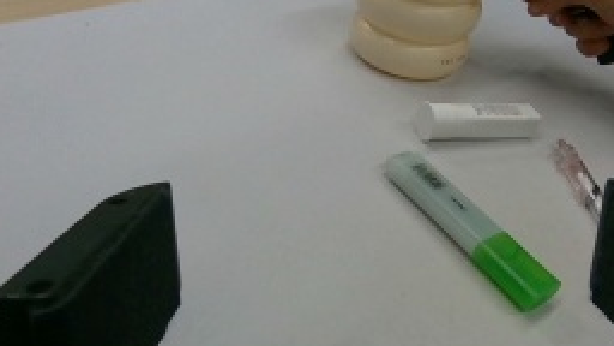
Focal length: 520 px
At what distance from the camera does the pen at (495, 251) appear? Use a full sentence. The distance between the camera and the pen at (495, 251) comes out to 26.8 cm.
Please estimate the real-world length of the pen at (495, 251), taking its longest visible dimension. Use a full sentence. The span of the pen at (495, 251) along its longest direction is 11.8 cm.
